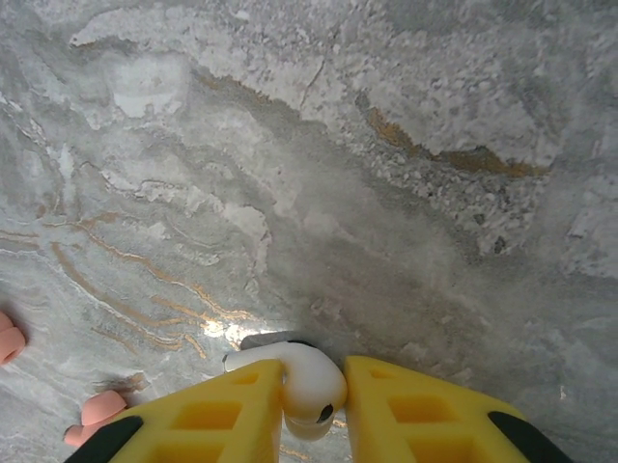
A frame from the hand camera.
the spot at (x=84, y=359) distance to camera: 12.4 centimetres
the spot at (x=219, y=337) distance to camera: 10.4 centimetres
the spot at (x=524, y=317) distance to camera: 7.8 centimetres
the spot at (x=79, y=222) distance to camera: 11.3 centimetres
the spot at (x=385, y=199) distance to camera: 8.2 centimetres
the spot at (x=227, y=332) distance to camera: 10.3 centimetres
